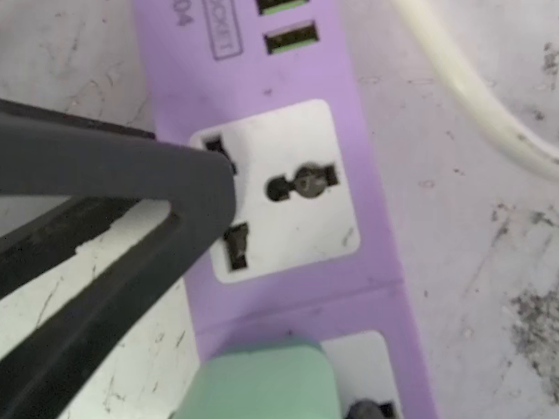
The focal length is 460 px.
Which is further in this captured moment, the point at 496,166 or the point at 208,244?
the point at 496,166

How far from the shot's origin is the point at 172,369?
0.139m

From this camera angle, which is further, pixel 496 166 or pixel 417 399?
pixel 496 166

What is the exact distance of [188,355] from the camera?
0.455ft

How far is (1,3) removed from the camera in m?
0.147

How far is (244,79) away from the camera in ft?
0.353

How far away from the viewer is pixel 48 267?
0.122 meters

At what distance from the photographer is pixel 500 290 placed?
0.132m

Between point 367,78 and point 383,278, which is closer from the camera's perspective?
point 383,278

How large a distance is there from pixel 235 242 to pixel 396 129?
0.059m

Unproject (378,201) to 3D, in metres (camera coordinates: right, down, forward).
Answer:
(0.022, -0.002, 0.105)

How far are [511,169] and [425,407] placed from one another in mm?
67

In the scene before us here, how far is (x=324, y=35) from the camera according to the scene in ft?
0.348

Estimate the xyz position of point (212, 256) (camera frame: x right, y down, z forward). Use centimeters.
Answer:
(-1.5, 1.0, 10.8)

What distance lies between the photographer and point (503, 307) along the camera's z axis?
0.131 m

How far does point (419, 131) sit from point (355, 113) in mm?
37

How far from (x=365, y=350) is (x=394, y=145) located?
0.187 ft

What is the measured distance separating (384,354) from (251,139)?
5.3 centimetres

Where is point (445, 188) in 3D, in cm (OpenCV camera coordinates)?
(4.7, -0.6, 13.3)

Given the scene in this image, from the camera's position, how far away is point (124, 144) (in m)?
0.082
